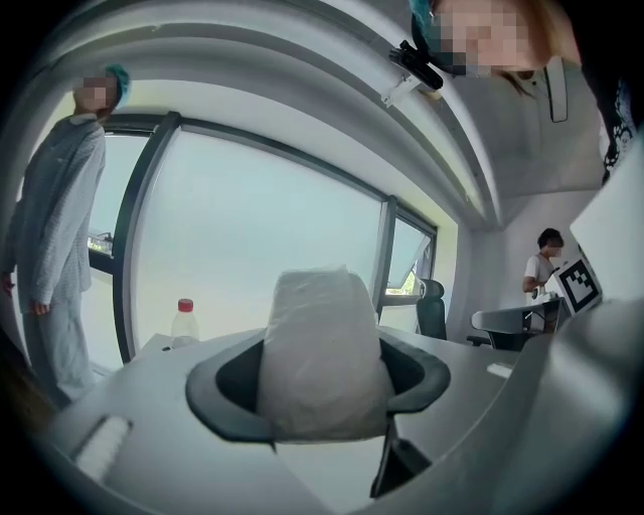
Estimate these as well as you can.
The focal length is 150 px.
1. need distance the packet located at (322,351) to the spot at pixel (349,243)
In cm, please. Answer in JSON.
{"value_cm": 108.3}
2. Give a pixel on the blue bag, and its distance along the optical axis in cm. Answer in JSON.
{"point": null, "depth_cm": null}
